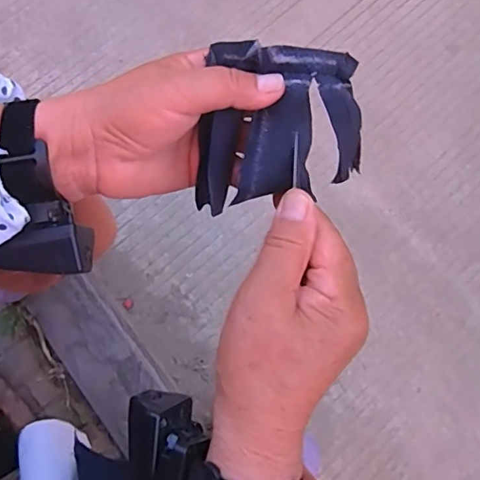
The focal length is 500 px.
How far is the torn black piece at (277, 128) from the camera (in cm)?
30.6
